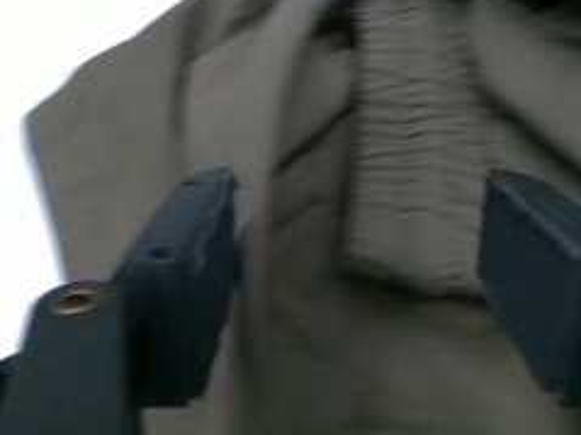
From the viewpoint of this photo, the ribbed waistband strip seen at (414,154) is 17.0 centimetres away.
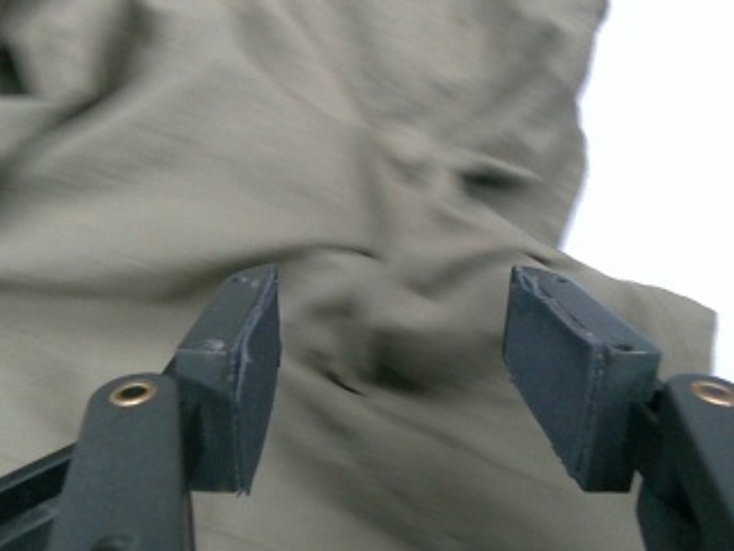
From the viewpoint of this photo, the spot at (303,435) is 13.5 centimetres away.
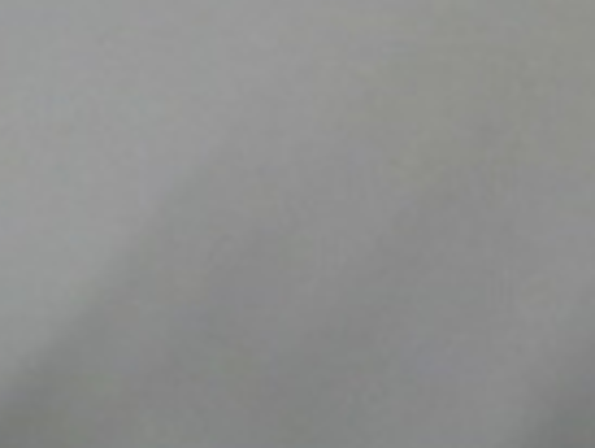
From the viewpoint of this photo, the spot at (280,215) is 20.5 centimetres away.
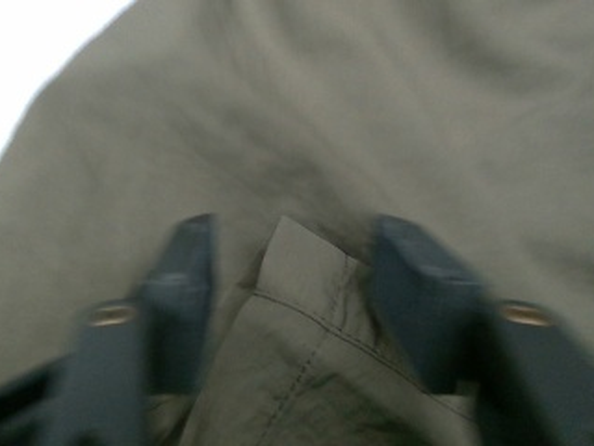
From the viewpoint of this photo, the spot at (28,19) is 19.0 centimetres away.
